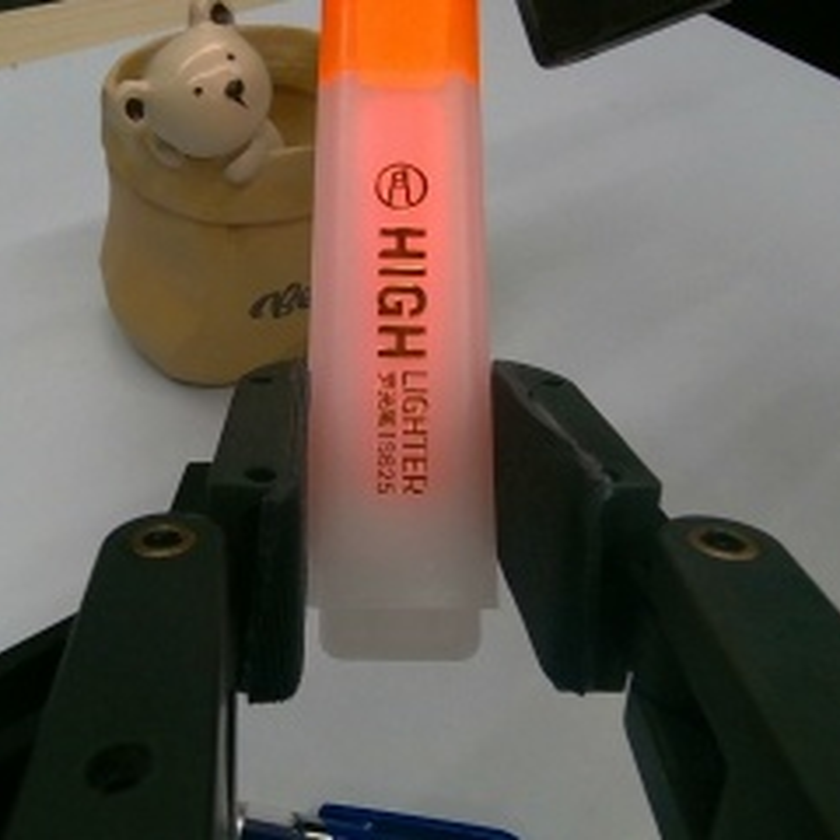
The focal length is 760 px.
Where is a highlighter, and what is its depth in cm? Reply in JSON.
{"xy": [400, 523], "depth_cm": 9.2}
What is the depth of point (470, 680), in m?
0.183
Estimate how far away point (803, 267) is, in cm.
31.0
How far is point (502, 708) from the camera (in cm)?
18.0
